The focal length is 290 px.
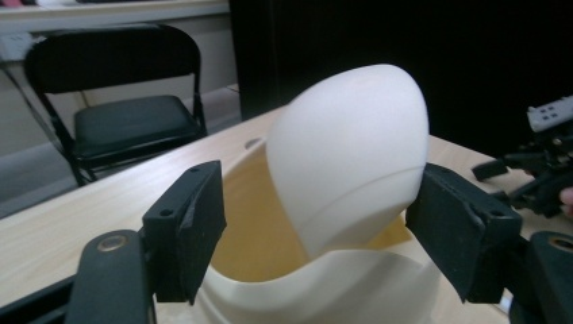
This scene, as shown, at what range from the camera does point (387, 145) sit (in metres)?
0.102

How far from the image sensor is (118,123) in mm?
1031

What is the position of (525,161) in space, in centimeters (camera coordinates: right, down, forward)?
(30.1, -0.1, 36.7)

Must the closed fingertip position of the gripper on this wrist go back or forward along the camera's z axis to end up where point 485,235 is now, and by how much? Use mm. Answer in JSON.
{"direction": "back", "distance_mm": 49}

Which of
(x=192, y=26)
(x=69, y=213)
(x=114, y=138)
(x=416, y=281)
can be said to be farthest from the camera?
(x=192, y=26)

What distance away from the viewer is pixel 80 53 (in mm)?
733

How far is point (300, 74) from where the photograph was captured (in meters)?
1.602

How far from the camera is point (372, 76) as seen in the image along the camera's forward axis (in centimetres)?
11.8

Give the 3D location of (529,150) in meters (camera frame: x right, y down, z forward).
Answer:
(0.311, -0.015, 0.373)

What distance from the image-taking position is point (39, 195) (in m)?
1.320

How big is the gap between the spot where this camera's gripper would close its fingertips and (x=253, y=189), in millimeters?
88

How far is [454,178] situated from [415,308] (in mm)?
62

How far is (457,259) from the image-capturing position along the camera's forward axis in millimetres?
73

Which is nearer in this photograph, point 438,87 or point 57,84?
point 57,84

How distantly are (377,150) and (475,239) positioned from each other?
42 millimetres

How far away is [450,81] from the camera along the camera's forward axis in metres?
1.131

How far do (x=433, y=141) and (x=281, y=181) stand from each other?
1.587ft

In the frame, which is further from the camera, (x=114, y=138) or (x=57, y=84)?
(x=114, y=138)

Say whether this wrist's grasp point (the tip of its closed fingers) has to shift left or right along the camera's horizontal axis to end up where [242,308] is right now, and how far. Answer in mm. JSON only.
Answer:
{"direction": "left", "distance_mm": 27}

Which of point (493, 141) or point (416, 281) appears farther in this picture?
point (493, 141)

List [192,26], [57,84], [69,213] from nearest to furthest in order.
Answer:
[69,213], [57,84], [192,26]

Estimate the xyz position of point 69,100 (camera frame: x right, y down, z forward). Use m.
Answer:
(-0.924, -0.263, 1.238)

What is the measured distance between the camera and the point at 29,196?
51.45 inches

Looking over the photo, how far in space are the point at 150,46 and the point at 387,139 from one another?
878 millimetres

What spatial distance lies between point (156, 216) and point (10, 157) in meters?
1.603

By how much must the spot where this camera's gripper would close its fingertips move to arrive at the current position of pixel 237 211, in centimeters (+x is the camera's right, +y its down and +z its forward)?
(-4.1, 2.4, 7.4)

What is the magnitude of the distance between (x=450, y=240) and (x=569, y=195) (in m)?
0.348
